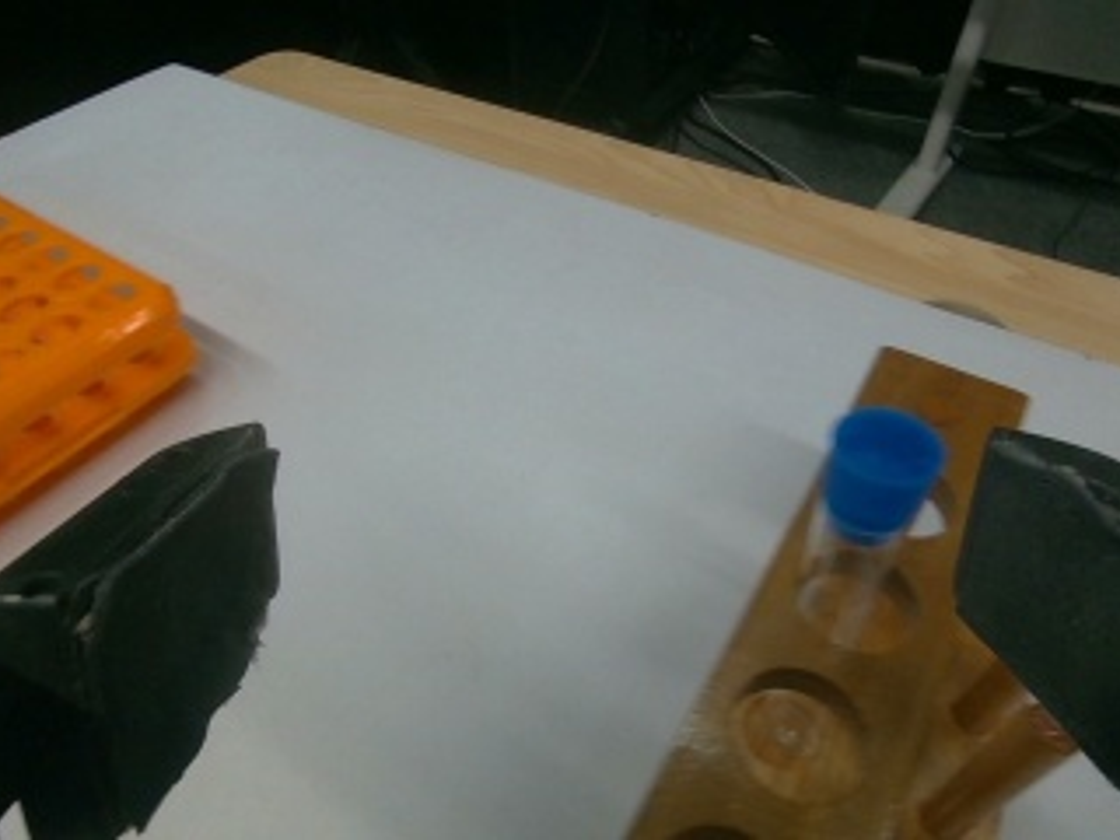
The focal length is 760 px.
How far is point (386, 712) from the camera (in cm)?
21.8
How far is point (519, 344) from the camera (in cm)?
32.5
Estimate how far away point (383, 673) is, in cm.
22.6
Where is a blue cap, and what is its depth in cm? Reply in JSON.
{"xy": [887, 460], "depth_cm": 11.5}
